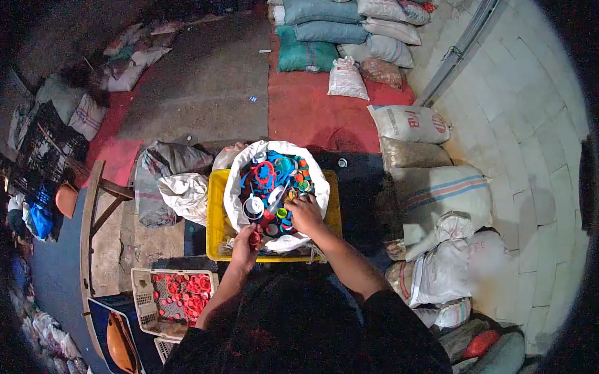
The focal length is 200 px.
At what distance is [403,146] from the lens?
56.19 inches

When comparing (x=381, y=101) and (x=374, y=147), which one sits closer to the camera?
(x=374, y=147)

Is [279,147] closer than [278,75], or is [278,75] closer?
[279,147]

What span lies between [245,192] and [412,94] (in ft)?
7.06

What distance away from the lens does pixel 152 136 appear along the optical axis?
153.1 centimetres

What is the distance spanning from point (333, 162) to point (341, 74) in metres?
0.96

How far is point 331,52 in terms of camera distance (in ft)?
6.07

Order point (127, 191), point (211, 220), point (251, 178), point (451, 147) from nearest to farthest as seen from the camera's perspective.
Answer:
1. point (251, 178)
2. point (211, 220)
3. point (127, 191)
4. point (451, 147)

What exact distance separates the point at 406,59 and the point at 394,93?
560mm

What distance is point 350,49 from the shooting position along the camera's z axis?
1898 millimetres

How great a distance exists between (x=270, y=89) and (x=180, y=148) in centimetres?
105.7

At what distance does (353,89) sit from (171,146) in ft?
5.59

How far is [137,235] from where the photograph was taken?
129.2cm

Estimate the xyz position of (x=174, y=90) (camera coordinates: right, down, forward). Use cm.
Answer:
(-141.6, -110.6, 172.5)

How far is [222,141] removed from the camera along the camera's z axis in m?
1.56

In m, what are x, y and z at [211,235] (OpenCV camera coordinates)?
(-0.402, 0.225, 0.828)

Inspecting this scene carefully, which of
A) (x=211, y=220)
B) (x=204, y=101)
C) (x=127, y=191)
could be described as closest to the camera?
(x=211, y=220)

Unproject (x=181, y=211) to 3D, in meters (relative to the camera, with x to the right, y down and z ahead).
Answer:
(-0.791, 0.166, 1.161)

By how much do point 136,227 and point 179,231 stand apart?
538 millimetres

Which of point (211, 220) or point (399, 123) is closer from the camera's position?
point (211, 220)

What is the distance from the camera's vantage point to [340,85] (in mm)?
1731

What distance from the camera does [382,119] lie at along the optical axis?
1.58 meters

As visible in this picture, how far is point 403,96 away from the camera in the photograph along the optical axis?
186.3 centimetres
